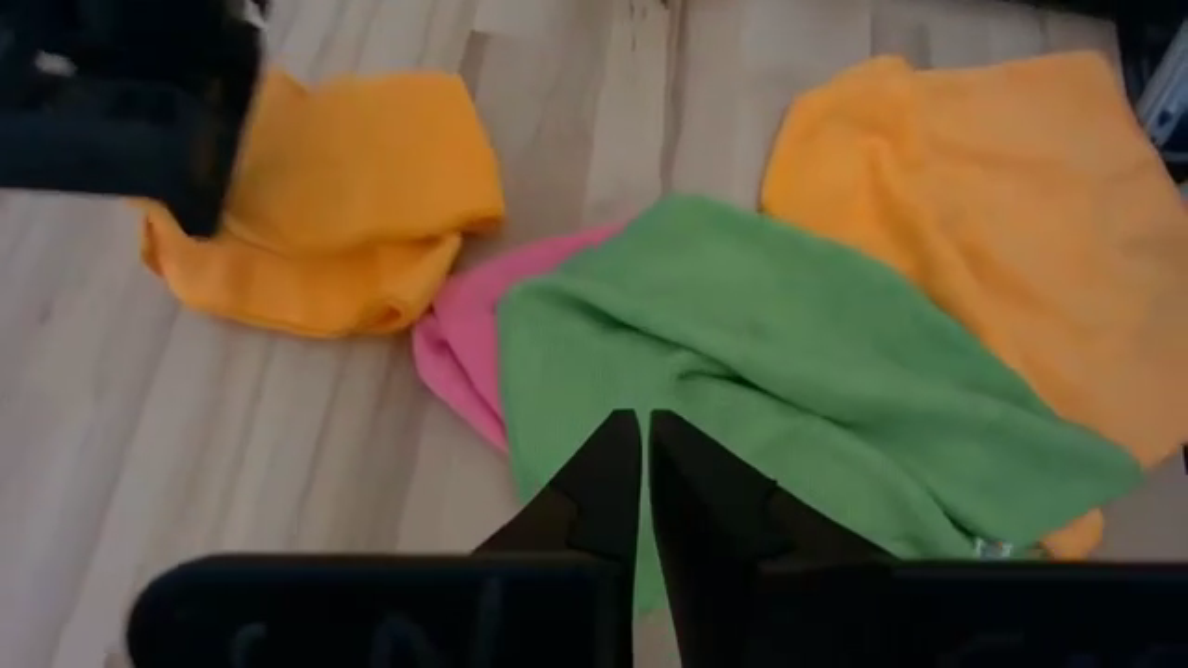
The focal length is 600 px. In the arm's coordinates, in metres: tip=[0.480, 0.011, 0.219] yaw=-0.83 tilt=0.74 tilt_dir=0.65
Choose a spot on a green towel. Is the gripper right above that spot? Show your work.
Green towel: at (780, 362)
Where the gripper would land: (586, 533)
Offset right in the picture ≈ 0.096 m
Offset up in the picture ≈ 0.081 m
Picture right, in the arm's axes = (cos(yaw), sin(yaw)) = (cos(-0.83), sin(-0.83)) = (0.675, -0.738)
Picture up, in the arm's axes = (-sin(yaw), cos(yaw)) = (0.738, 0.675)
Move = offset right * picture right + offset up * picture up = 0.096 * (0.675, -0.738) + 0.081 * (0.738, 0.675) = (0.125, -0.016) m
Target = tip + move = (0.480, 0.011) + (0.125, -0.016) = (0.605, -0.005) m
Distance to move = sqrt(0.125^2 + (-0.016)^2) = 0.126 m
Lined up (within 0.02 m)? 0.126 >= 0.02, so no
